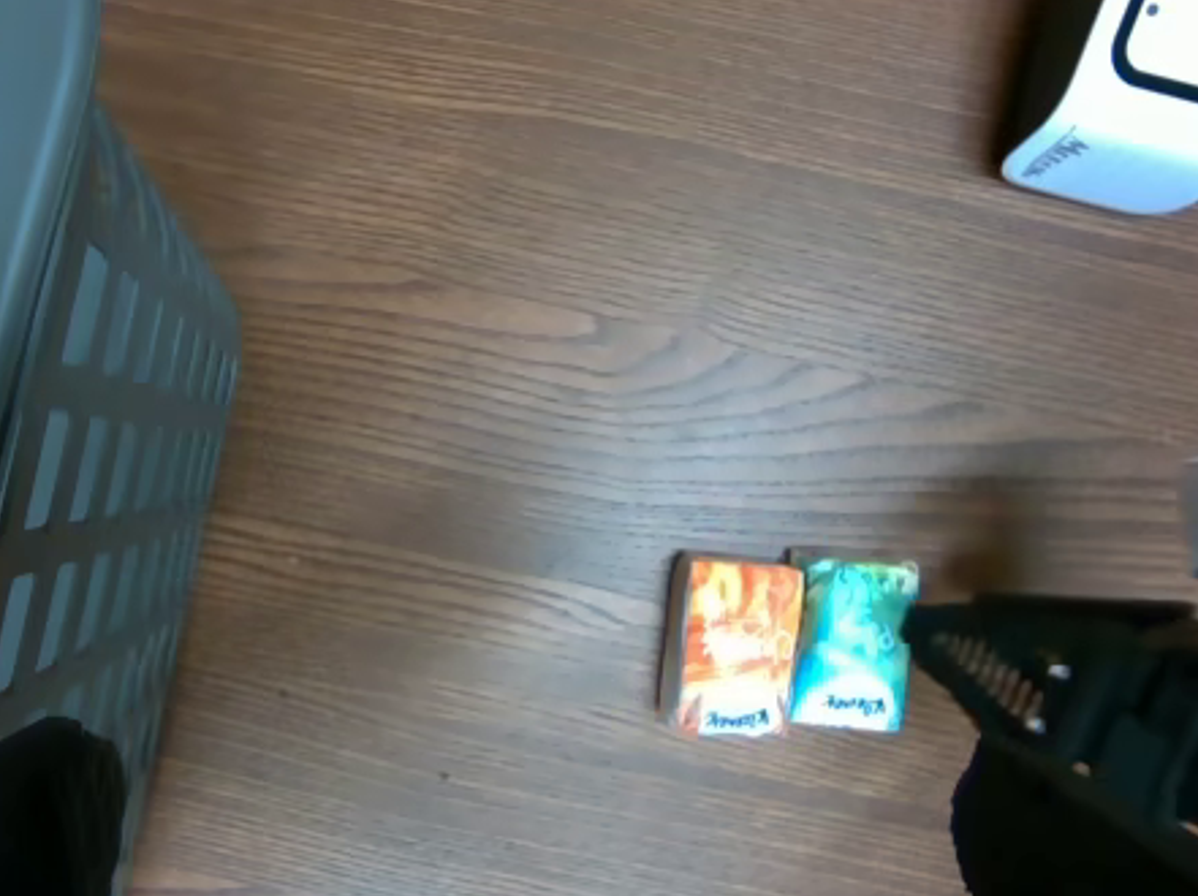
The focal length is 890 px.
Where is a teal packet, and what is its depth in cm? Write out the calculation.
Location: (854, 652)
Edge pixels: (845, 726), (856, 564)
Size in pixels = sqrt((856 - 845)^2 + (726 - 564)^2) = 162 px
True size: about 7.1 cm
Depth = focal length * true size / size in pixels = 890 * 7.1 / 162 = 39.0 cm
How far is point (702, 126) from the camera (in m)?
0.412
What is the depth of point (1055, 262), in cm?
41.8
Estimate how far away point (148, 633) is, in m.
0.305
